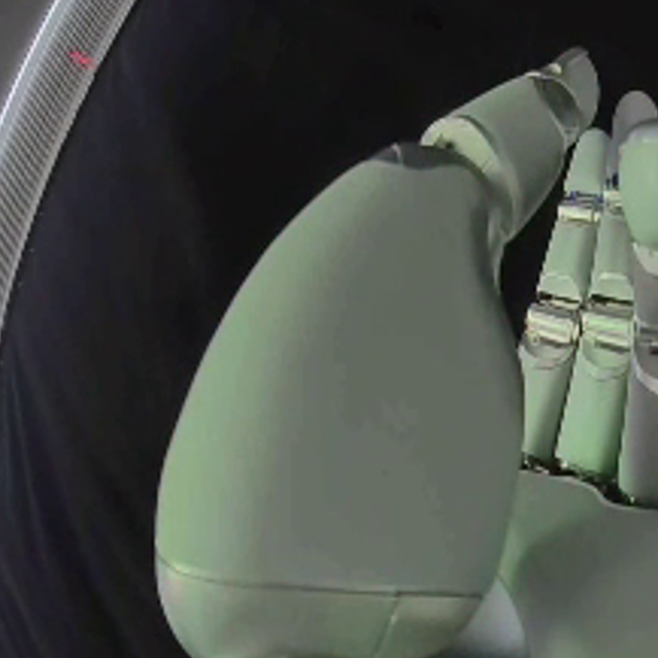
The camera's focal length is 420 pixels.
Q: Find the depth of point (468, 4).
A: It's roughly 61.6 centimetres from the lens.
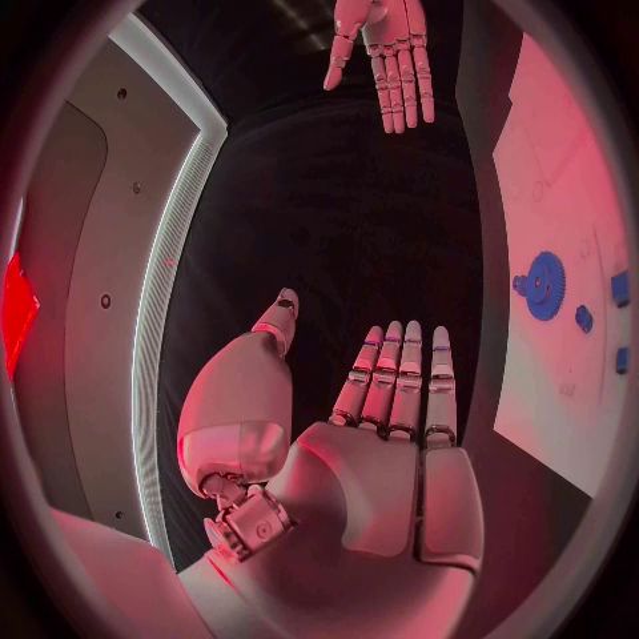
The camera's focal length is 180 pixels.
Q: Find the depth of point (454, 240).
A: It's roughly 49.5 centimetres from the lens.
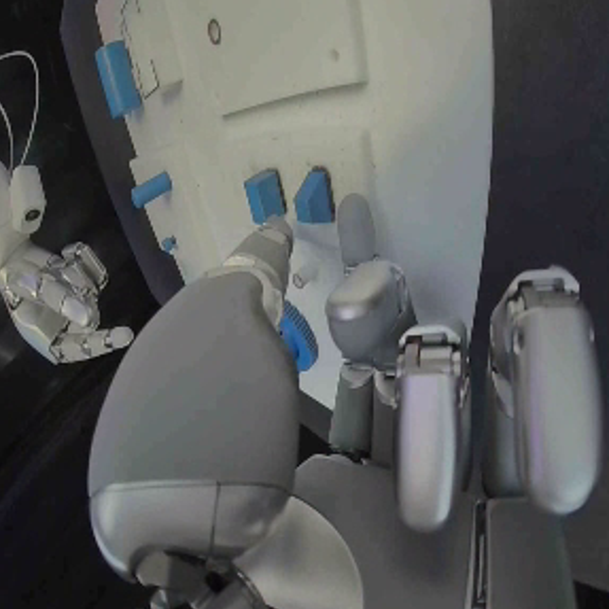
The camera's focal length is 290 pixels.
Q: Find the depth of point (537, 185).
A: It's roughly 8.4 centimetres from the lens.
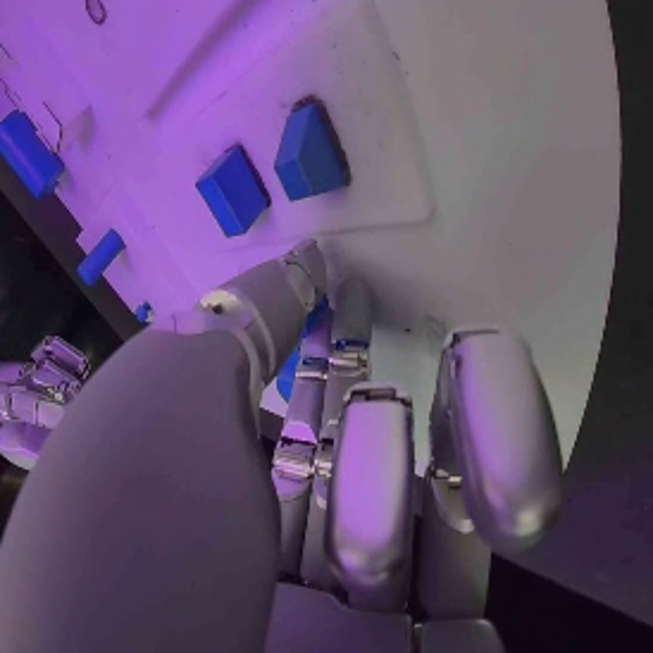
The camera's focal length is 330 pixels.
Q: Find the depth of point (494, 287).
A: It's roughly 10.9 centimetres from the lens.
